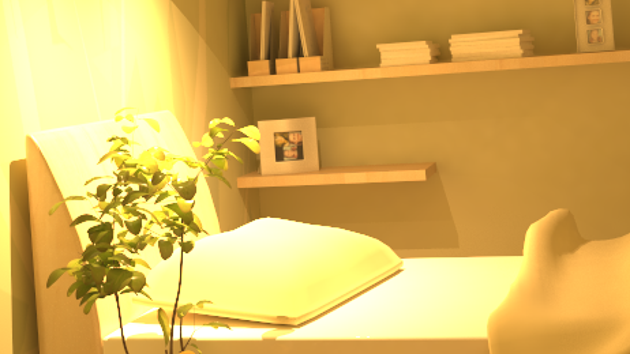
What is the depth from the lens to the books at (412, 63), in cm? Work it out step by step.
Opposite edges: (380, 64), (436, 61)
Actual size across the line of sight ≈ 22.5 cm
Size in the image = √((436 − 380)² + (64 − 61)²) = 56 px
Focal length ≈ 1210 px
Distance = focal length × actual size ÷ size in the image = 1210 × 22.5 ÷ 56 = 486.2 cm
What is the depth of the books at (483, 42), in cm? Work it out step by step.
Opposite edges: (449, 43), (533, 41)
Actual size across the line of sight ≈ 32.5 cm
Size in the image = √((533 − 449)² + (43 − 41)²) = 84 px
Distance = focal length × actual size ÷ size in the image = 1210 × 32.5 ÷ 84 = 468.2 cm
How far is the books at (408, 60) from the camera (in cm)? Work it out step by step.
Opposite edges: (380, 62), (436, 59)
Actual size across the line of sight ≈ 22.3 cm
Size in the image = √((436 − 380)² + (62 − 59)²) = 56 px
Distance = focal length × actual size ÷ size in the image = 1210 × 22.3 ÷ 56 = 481.8 cm
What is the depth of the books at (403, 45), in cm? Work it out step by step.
Opposite edges: (377, 47), (431, 41)
Actual size across the line of sight ≈ 21.5 cm
Size in the image = √((431 − 377)² + (47 − 41)²) = 54 px
Distance = focal length × actual size ÷ size in the image = 1210 × 21.5 ÷ 54 = 481.8 cm
